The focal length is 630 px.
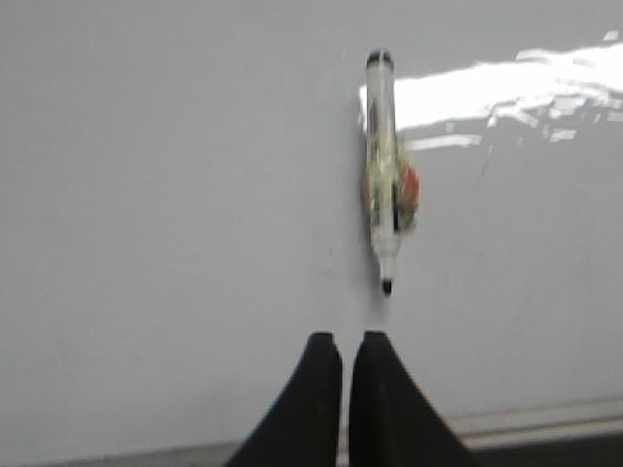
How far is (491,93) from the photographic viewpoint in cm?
35.1

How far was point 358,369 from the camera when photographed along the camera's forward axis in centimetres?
10.3

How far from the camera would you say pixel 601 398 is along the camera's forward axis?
0.991ft

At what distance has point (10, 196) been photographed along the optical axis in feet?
1.174

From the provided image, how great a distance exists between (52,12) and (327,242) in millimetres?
226

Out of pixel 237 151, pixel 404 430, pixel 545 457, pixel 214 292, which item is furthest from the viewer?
pixel 237 151

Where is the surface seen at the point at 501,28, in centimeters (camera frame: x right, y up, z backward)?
(11.1, 12.0, -36.2)

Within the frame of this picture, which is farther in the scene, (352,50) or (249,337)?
(352,50)

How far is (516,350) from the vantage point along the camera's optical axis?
1.016 feet

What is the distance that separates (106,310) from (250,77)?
15.0cm

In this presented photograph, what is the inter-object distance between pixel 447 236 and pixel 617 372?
0.103 metres

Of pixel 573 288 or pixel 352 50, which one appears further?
pixel 352 50

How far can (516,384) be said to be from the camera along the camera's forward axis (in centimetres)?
30.6

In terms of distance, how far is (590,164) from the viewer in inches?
13.15

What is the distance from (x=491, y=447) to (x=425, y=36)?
0.225 m

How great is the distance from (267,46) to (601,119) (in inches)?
7.67

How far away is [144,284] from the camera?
13.22 inches

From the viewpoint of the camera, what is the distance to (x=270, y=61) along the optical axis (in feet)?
1.213

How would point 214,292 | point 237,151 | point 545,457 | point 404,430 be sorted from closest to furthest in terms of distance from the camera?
point 404,430, point 545,457, point 214,292, point 237,151

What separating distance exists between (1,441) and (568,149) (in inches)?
12.64

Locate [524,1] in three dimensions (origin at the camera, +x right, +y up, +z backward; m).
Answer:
(0.127, 0.138, -0.367)

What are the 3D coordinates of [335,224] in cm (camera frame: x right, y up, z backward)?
(1.3, 0.5, -33.6)

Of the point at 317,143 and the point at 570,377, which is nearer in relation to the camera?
the point at 570,377
